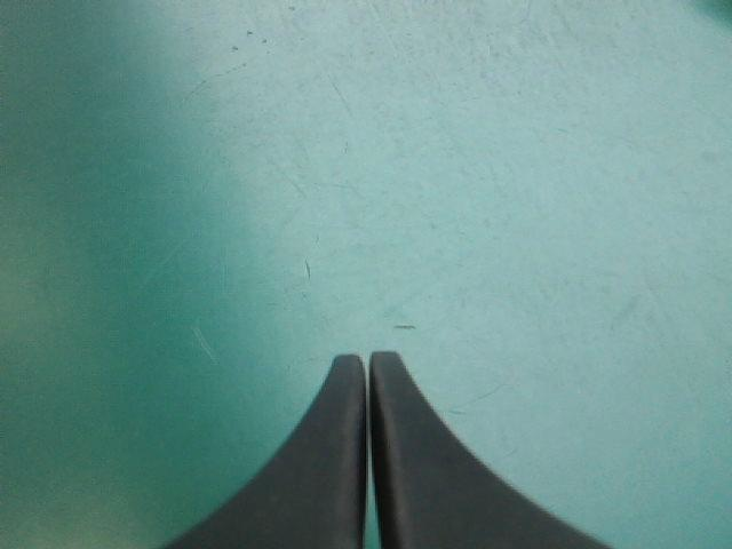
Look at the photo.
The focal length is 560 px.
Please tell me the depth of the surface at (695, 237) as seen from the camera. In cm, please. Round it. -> about 26 cm
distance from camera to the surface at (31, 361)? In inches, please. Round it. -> about 9 in
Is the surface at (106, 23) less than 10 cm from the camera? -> no
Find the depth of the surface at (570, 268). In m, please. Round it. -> about 0.25 m
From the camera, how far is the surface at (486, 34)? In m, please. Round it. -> about 0.30 m
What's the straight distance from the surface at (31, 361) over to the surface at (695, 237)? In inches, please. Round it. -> about 11 in
